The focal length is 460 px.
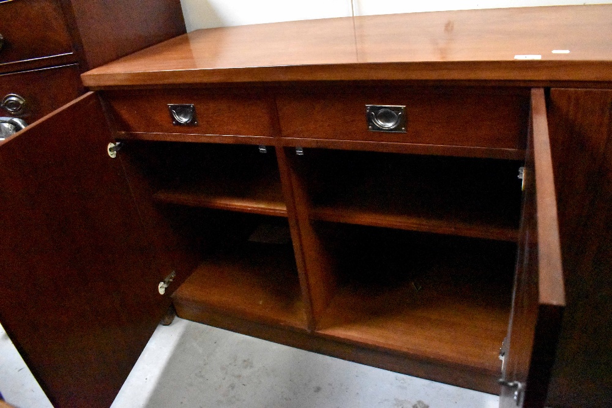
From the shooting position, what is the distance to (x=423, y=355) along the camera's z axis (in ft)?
3.31

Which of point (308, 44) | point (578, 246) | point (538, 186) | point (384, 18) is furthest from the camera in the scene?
point (384, 18)

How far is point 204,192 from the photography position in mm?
1155

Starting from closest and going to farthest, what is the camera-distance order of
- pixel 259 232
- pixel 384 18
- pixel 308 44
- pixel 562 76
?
pixel 562 76, pixel 308 44, pixel 384 18, pixel 259 232

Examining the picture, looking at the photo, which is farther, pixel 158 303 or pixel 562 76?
pixel 158 303

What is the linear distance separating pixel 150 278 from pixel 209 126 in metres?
0.46

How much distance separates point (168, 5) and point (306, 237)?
749 mm

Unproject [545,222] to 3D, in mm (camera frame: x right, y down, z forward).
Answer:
(209, 17, 400)

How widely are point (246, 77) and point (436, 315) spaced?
2.31 ft

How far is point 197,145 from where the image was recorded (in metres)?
1.38

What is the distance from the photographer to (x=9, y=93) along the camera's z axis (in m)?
1.02

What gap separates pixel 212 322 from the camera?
1322mm

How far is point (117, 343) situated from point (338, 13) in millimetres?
957

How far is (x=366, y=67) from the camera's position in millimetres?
722

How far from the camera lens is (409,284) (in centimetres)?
121

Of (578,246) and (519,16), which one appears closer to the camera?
(578,246)

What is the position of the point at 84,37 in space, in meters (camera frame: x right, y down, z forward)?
(-0.46, -0.35, 0.95)

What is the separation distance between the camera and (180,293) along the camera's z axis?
1.30 m

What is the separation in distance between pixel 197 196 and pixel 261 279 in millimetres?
328

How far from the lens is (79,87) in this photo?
990 mm

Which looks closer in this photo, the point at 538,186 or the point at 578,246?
the point at 538,186

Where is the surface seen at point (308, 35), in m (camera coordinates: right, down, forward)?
(0.00, -0.37, 1.00)

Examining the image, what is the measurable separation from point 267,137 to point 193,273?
64 centimetres
